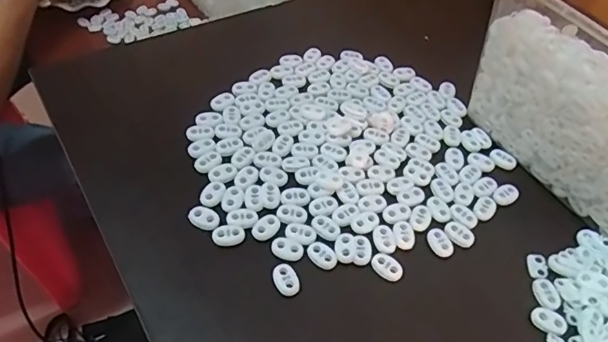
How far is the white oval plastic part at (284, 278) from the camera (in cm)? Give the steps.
Edges: (286, 263), (286, 296)
True span ≈ 2.2 cm
Apparent span = 296 - 263 = 33 px
Focal length ≈ 490 px
Distance = focal length · true span / apparent span = 490 · 2.2 / 33 = 32.7 cm
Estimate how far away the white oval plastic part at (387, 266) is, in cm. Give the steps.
Edges: (372, 257), (401, 278)
True span ≈ 2.5 cm
Apparent span = √((401 - 372)² + (278 - 257)²) = 36 px
Distance = focal length · true span / apparent span = 490 · 2.5 / 36 = 34.0 cm
